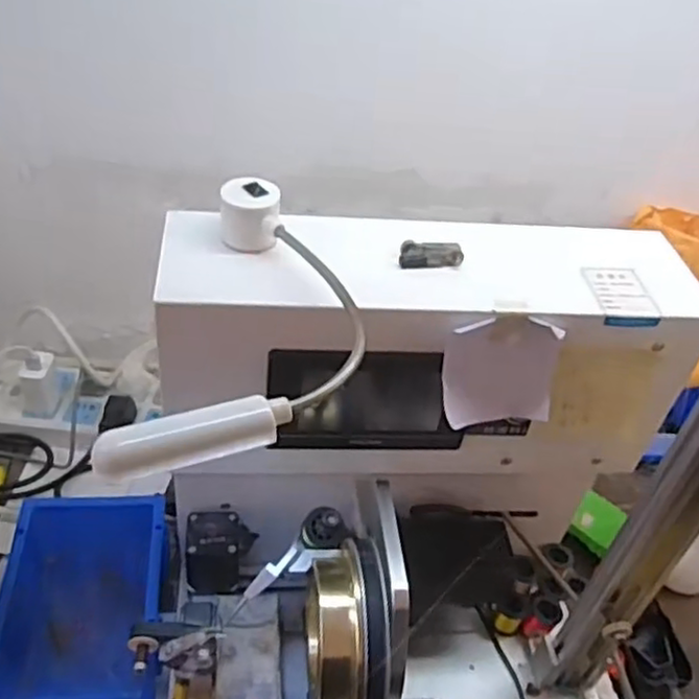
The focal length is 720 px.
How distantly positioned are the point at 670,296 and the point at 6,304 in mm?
682

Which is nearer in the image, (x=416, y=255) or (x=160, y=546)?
(x=416, y=255)

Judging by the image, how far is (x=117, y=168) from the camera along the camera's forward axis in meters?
0.757

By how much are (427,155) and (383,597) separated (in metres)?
0.473

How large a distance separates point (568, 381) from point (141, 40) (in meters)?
0.516

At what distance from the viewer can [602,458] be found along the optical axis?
54.3 cm

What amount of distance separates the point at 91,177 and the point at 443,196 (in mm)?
373

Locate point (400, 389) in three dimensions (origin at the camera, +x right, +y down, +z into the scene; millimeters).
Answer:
(41, 32, 577)

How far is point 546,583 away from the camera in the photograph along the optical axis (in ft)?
2.094

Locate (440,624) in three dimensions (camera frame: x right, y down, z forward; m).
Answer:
(0.080, 0.244, 0.629)

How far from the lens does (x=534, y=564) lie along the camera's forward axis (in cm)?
64.8

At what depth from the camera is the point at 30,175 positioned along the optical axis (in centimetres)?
74.7

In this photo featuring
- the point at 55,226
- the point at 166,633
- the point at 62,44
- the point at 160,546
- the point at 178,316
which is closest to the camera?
the point at 178,316

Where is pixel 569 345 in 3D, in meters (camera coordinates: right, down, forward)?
(0.138, -0.002, 0.457)

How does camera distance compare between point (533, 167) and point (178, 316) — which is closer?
point (178, 316)

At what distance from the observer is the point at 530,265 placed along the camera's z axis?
0.479 meters

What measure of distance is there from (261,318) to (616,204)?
53.2 centimetres

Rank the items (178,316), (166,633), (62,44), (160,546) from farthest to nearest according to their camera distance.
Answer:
1. (62,44)
2. (160,546)
3. (166,633)
4. (178,316)

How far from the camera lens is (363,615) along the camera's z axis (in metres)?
0.424

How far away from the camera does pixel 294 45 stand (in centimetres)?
69.8

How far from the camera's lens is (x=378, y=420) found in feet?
1.879

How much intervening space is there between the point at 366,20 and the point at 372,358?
1.110ft

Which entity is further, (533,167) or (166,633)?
(533,167)
